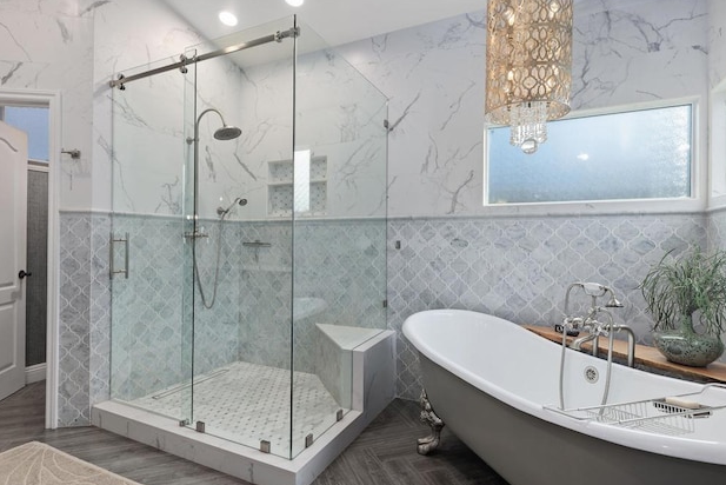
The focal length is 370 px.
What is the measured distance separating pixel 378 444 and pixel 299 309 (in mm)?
986

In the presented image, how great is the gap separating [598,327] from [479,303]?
3.30 ft

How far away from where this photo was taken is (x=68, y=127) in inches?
91.6

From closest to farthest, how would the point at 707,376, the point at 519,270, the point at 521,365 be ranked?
1. the point at 707,376
2. the point at 521,365
3. the point at 519,270

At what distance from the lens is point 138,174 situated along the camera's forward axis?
8.37 ft

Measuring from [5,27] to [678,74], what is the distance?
13.6 ft

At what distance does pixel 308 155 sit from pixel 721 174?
2390 millimetres

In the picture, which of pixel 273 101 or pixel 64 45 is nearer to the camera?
pixel 273 101

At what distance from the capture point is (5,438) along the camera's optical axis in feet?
7.01

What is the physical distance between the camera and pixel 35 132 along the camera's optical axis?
316 cm

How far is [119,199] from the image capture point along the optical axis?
8.11 ft

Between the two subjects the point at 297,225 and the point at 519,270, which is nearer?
the point at 297,225

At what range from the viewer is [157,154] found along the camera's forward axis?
8.61 feet

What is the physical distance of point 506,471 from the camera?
146 centimetres

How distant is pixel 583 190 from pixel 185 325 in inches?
108

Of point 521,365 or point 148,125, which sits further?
point 148,125

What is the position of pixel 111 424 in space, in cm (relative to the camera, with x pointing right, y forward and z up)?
(-155, 225, -112)

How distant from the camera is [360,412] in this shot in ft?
7.58

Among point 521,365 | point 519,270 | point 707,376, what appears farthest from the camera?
point 519,270

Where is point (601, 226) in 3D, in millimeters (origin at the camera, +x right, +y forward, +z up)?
(1542, 2371, 102)

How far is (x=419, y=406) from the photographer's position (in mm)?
2723

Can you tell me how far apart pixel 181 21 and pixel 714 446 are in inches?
150

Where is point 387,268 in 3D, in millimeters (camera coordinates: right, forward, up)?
(198, 2950, -213)
